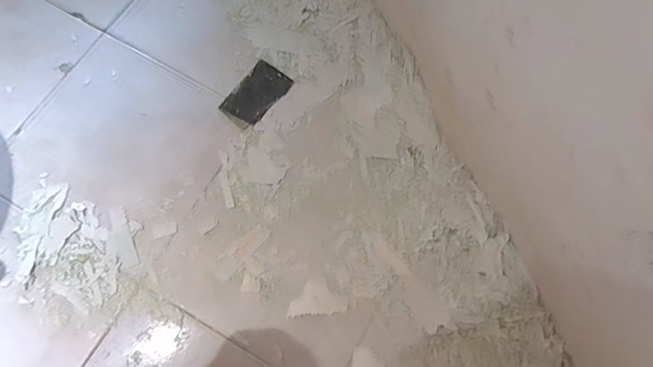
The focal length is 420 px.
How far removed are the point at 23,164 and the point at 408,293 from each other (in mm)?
589

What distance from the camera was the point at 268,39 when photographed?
2.279ft

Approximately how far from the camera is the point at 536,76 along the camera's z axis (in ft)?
1.418

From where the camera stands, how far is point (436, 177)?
0.626 m

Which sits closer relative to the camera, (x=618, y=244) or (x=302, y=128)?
(x=618, y=244)

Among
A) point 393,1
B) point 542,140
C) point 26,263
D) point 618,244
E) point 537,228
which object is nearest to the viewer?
point 618,244

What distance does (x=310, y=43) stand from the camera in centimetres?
69.7

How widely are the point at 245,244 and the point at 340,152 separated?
19.8 centimetres

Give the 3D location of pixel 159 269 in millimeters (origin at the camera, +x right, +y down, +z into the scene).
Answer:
(-234, 121, 588)

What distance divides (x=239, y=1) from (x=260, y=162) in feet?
0.951

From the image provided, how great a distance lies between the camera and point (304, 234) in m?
0.609

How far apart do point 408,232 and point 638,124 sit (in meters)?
0.323

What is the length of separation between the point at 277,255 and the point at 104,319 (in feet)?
0.808

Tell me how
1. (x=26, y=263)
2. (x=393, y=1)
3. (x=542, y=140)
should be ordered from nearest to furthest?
1. (x=542, y=140)
2. (x=26, y=263)
3. (x=393, y=1)

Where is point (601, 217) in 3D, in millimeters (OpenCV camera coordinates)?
(271, 33, 413)

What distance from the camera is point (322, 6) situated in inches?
28.26

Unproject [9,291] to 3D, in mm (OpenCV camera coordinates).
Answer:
(-431, 148, 571)

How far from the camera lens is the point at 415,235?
603 millimetres

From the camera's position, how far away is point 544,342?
1.815 feet

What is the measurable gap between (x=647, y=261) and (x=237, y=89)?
562 millimetres

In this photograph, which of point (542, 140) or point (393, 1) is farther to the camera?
point (393, 1)

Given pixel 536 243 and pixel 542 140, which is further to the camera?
pixel 536 243

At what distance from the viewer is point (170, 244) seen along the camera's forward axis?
0.598 m
